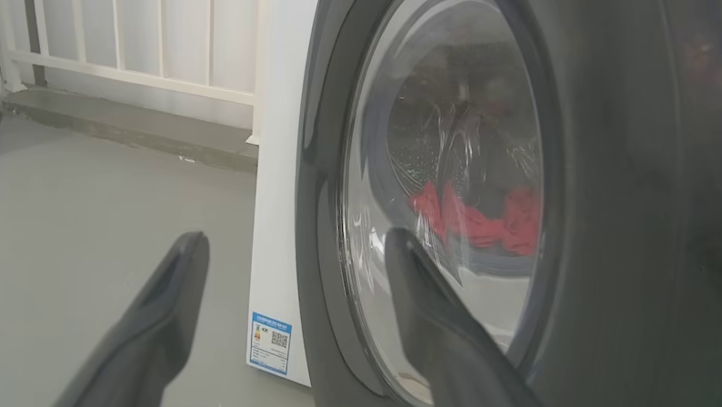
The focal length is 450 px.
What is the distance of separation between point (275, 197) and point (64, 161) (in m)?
1.187

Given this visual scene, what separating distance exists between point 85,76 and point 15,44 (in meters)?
0.285

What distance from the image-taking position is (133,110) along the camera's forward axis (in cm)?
163.5

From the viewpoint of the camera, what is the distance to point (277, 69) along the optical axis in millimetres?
521

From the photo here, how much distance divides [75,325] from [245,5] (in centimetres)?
108.7

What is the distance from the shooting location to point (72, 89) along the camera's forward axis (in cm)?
167.9

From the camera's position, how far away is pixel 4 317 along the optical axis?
738 millimetres

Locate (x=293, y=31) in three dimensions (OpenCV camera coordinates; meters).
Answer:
(-0.077, -0.197, 0.502)

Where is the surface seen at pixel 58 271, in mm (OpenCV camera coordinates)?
(-659, 152, 881)

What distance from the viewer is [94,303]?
81.6 centimetres

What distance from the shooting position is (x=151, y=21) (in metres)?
1.448

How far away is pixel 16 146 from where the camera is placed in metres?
1.445

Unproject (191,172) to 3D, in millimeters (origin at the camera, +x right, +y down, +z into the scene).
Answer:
(-568, -102, 1429)

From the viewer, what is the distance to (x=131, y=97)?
5.410 feet

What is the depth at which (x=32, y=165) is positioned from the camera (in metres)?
1.319
